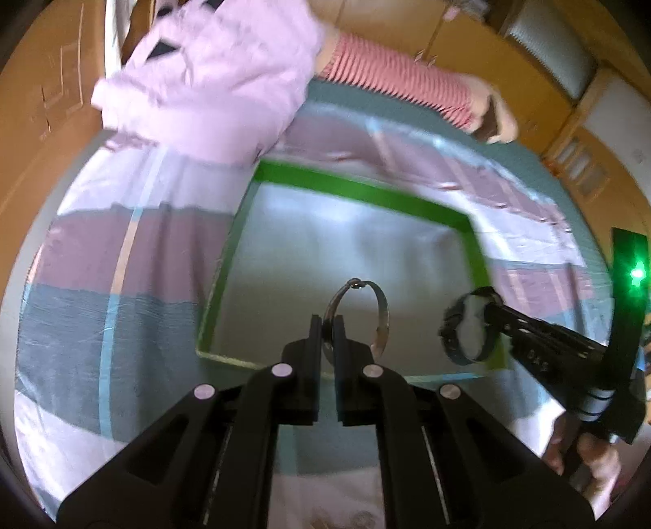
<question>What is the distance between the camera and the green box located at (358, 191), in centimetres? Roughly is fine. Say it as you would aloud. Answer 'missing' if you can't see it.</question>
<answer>Twenty-eight centimetres.</answer>
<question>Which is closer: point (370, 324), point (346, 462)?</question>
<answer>Point (346, 462).</answer>
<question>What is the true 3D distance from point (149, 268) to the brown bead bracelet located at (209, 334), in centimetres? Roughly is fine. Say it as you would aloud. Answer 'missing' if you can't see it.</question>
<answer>missing</answer>
